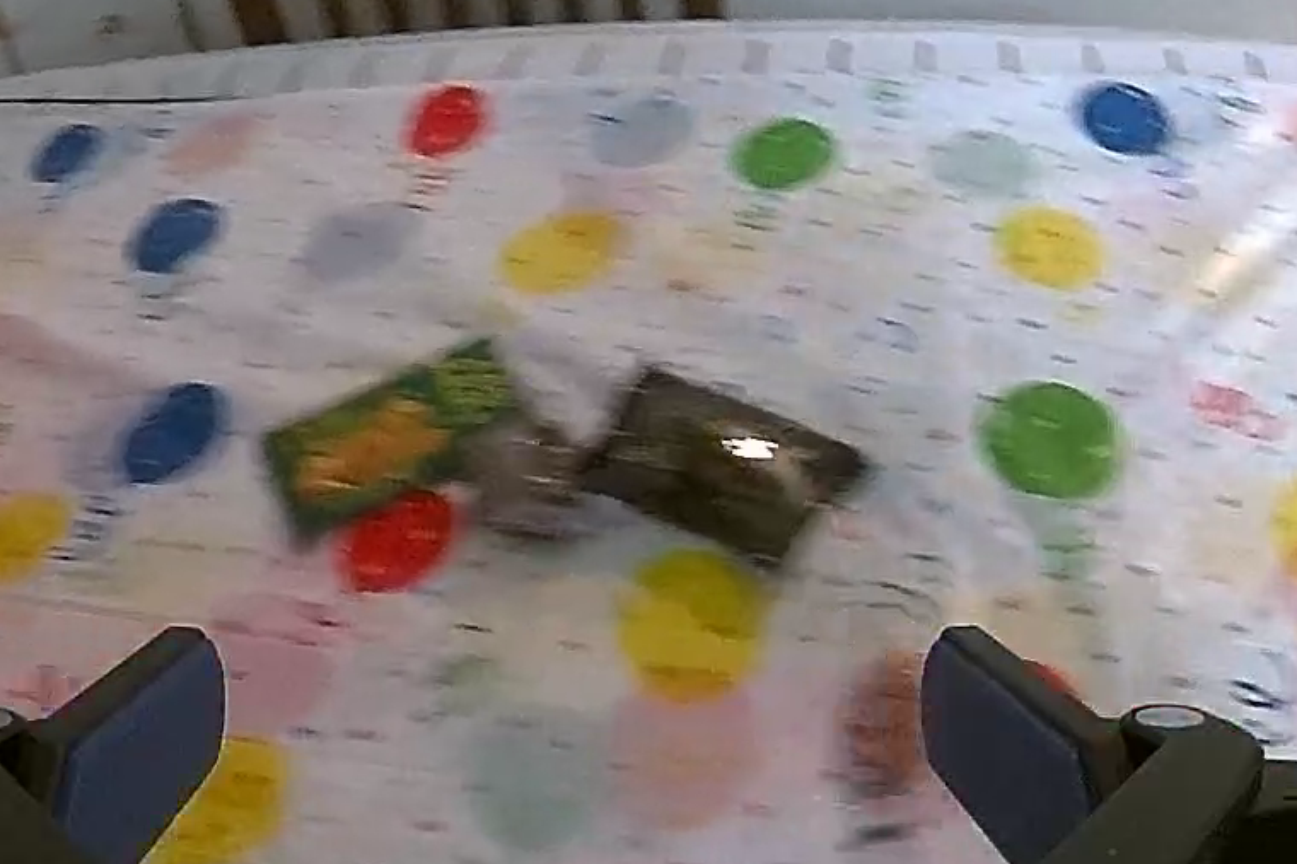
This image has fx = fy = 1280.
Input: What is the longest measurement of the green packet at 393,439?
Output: The length of the green packet at 393,439 is about 84 millimeters.
